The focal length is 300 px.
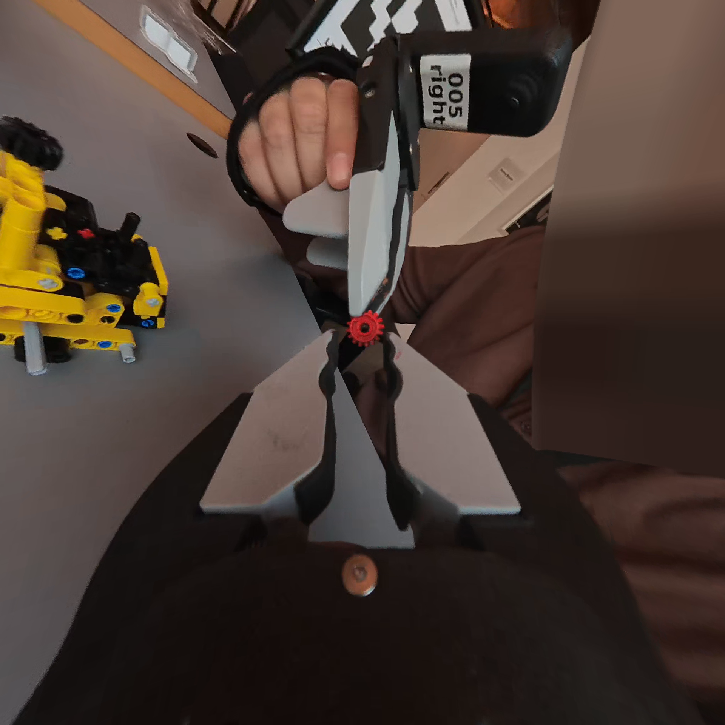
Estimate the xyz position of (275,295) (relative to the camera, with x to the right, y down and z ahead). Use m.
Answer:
(-0.079, -0.061, 0.278)

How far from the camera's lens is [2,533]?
90 mm

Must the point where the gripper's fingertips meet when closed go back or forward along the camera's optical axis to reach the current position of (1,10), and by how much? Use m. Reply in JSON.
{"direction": "forward", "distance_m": 0.084}

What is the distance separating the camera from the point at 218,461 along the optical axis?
73 millimetres

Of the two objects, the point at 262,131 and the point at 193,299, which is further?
the point at 193,299

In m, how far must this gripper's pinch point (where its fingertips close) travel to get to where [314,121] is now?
0.117

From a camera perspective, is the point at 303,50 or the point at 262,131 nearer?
the point at 262,131

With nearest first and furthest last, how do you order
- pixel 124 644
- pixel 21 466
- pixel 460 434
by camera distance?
pixel 124 644
pixel 460 434
pixel 21 466

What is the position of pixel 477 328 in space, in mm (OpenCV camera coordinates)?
(128, -38, 339)

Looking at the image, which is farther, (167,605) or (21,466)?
(21,466)

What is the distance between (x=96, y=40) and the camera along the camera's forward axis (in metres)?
0.310

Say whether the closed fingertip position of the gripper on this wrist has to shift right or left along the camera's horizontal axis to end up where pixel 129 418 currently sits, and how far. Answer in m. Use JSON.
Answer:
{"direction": "left", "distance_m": 0.101}

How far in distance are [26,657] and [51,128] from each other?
0.943ft

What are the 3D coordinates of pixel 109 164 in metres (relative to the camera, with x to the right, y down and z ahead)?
(-0.184, -0.144, 0.221)

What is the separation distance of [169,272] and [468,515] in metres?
0.222

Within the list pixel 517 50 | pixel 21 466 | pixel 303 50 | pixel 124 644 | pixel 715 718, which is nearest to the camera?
pixel 124 644

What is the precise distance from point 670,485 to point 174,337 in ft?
1.140

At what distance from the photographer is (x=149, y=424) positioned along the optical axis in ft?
0.449

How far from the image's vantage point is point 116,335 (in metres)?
0.141

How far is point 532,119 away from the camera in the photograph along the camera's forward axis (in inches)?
6.90

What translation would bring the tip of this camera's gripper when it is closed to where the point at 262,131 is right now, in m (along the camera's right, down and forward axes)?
(-0.058, -0.120, 0.025)

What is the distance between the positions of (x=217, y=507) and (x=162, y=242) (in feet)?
0.712

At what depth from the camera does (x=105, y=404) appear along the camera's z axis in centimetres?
12.9

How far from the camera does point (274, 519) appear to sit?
0.209ft

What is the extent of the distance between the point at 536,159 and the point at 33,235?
2.931m

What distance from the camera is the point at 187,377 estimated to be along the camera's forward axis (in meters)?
0.164

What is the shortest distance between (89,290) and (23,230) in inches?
1.67
